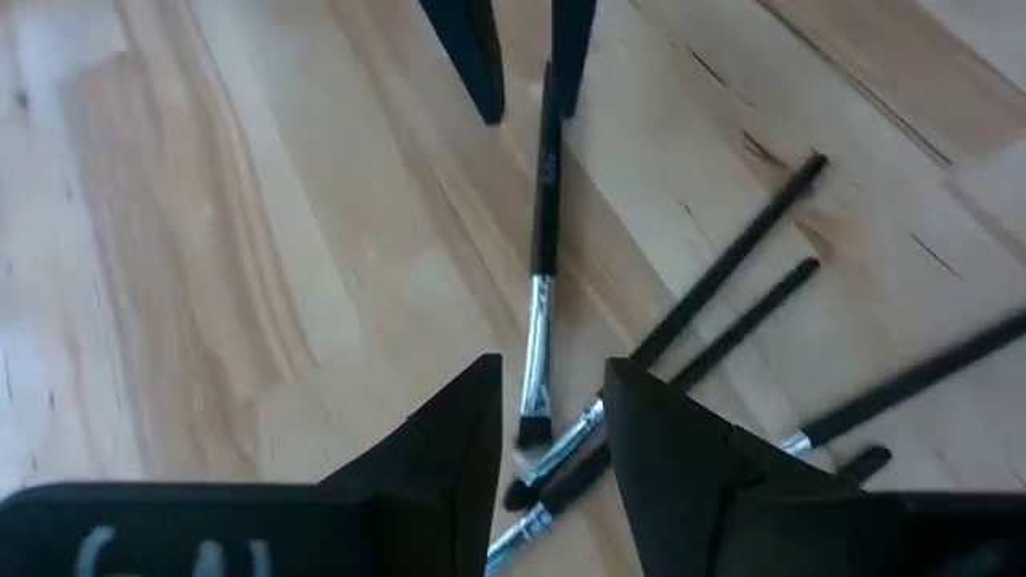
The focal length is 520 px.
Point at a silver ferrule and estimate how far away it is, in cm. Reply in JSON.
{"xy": [536, 406], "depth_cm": 14.6}
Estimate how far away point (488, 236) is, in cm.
16.9
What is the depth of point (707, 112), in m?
0.175
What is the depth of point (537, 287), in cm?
15.8
